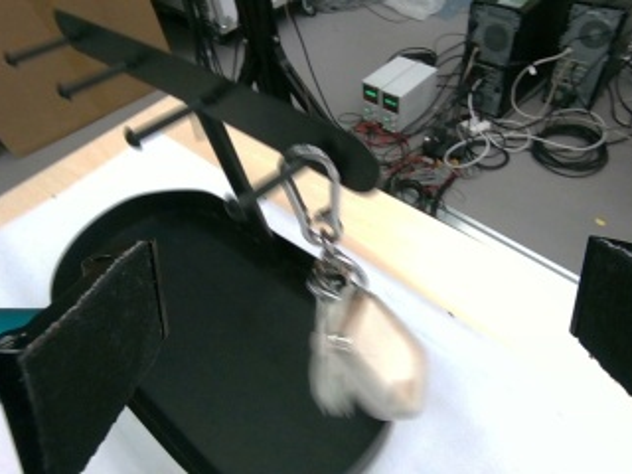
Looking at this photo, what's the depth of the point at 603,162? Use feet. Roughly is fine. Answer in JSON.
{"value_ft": 4}
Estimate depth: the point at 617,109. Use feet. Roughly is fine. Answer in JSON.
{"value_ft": 5}
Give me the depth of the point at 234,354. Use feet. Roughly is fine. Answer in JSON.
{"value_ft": 1}
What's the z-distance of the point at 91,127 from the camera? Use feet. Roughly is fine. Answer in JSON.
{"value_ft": 6}
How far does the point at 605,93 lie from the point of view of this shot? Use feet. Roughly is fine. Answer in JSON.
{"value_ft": 5}
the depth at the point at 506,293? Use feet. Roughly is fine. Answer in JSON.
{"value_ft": 1}
